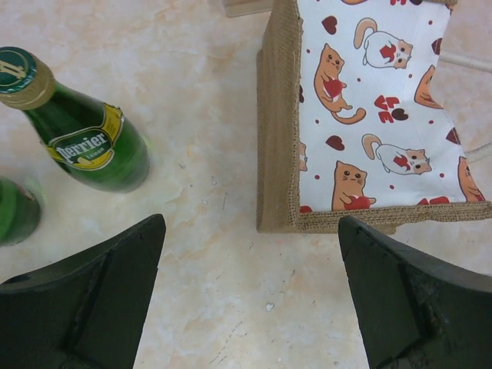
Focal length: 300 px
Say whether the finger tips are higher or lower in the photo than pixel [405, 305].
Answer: The finger tips are higher in the photo.
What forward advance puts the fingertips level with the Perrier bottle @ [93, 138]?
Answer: 70 millimeters along the approach axis.
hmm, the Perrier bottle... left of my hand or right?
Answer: Left for the Perrier bottle.
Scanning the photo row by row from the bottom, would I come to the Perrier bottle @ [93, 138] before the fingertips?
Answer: No.
